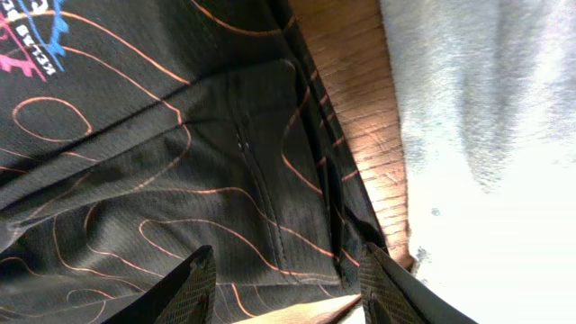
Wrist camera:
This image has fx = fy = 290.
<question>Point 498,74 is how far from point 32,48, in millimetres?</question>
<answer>~142 millimetres</answer>
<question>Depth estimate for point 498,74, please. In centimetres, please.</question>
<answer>Point 498,74 sits about 8.1 centimetres away.</answer>
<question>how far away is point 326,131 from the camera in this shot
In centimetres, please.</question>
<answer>I'd say 10.2 centimetres.</answer>
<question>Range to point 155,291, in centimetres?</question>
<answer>It's about 6.5 centimetres away.</answer>
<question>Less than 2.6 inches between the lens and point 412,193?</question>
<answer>no</answer>
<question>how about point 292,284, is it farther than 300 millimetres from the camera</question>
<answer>no</answer>
